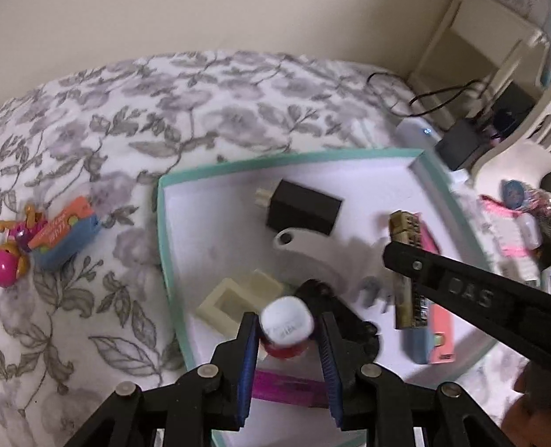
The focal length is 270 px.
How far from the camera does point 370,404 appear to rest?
62 mm

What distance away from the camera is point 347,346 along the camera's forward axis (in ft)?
0.289

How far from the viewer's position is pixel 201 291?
184mm

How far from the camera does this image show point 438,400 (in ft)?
0.180

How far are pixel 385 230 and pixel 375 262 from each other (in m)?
0.059

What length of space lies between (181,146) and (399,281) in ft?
0.749

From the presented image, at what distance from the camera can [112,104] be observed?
10.90 inches

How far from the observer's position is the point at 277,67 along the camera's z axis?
369 millimetres

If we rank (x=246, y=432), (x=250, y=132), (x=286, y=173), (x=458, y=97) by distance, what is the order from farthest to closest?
(x=458, y=97) > (x=250, y=132) > (x=286, y=173) > (x=246, y=432)

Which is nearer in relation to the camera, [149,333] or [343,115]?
[149,333]

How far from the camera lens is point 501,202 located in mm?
344

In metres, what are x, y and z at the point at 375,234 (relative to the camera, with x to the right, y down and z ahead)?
(0.092, 0.009, 0.236)

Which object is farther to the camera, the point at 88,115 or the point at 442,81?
the point at 442,81

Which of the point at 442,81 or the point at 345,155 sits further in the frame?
the point at 442,81

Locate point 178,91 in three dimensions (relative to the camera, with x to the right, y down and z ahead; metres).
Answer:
(-0.123, -0.172, 0.301)

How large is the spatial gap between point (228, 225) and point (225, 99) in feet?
0.588

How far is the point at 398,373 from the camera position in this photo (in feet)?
0.567

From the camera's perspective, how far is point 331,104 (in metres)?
0.336

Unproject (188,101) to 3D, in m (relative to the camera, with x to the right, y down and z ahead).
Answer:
(-0.105, -0.150, 0.293)

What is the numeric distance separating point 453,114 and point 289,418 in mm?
568

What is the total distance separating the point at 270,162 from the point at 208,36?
1.020 ft

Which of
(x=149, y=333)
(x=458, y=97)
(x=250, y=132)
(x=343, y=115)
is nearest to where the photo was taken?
(x=149, y=333)

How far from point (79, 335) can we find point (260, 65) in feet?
1.330
